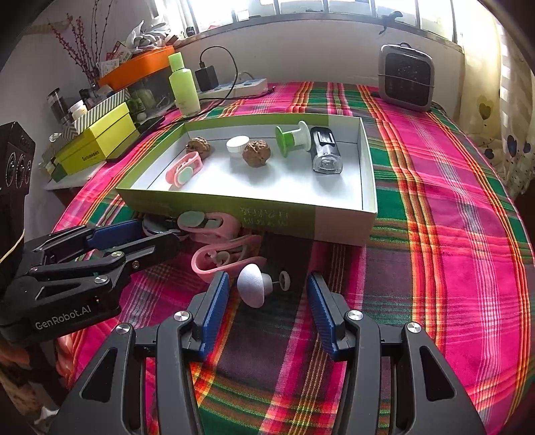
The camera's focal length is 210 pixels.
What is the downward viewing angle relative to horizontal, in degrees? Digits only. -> 49
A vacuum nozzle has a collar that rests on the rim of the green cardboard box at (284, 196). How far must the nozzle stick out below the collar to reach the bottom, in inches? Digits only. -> 1.4
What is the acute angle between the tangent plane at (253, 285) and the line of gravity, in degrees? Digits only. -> 59
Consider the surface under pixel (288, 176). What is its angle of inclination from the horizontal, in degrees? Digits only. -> 1
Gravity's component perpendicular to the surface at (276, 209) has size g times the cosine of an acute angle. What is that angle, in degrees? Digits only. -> 86
